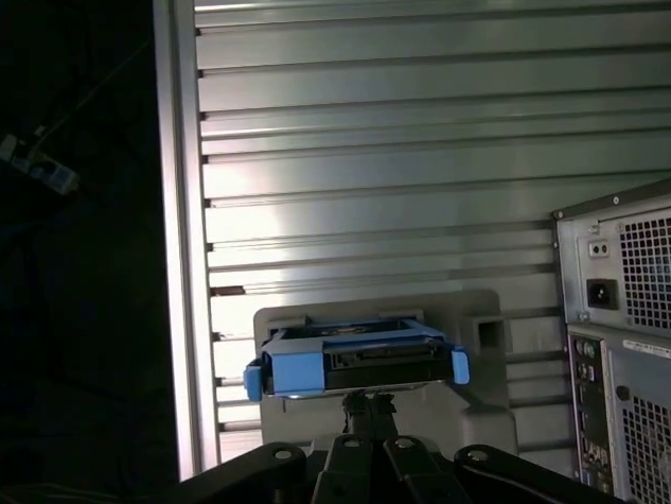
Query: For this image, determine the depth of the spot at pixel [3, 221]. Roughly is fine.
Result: Roughly 114 cm from the viewpoint.
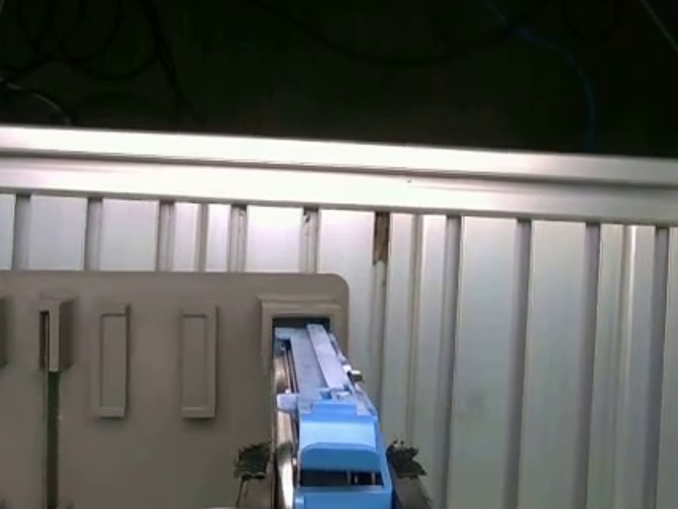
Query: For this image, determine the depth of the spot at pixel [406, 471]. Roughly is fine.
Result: Roughly 15 cm from the viewpoint.
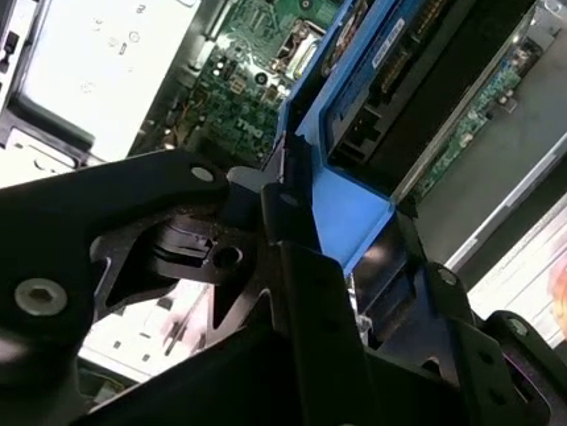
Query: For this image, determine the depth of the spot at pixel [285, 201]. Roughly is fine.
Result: Roughly 11 cm from the viewpoint.
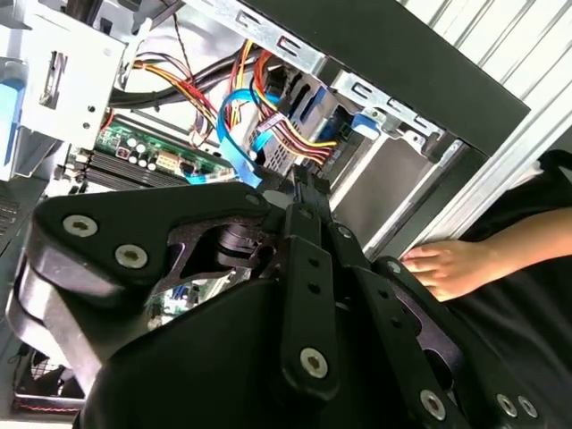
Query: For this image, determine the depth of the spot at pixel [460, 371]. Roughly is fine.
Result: Roughly 9 cm from the viewpoint.
